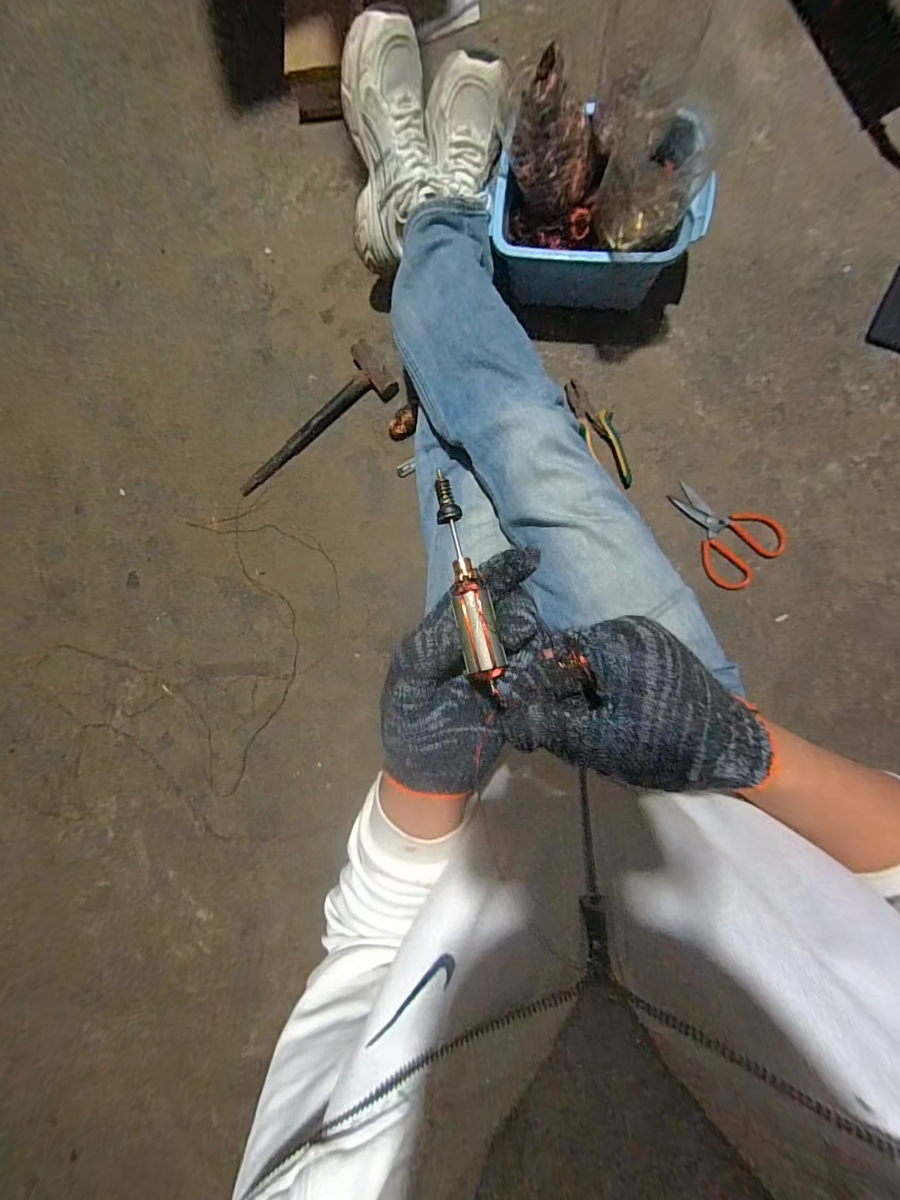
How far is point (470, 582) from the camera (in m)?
0.234
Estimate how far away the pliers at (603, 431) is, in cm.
74.8
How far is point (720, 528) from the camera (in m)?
0.736
